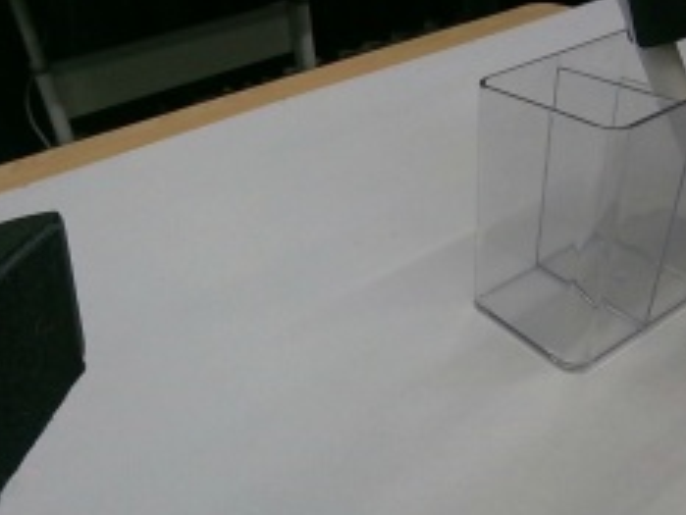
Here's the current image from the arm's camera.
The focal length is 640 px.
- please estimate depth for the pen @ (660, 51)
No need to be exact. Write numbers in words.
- Twenty-three centimetres.
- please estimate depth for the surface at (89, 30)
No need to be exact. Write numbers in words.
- Two hundred one centimetres.
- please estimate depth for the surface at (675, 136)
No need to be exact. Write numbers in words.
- Twenty-one centimetres.
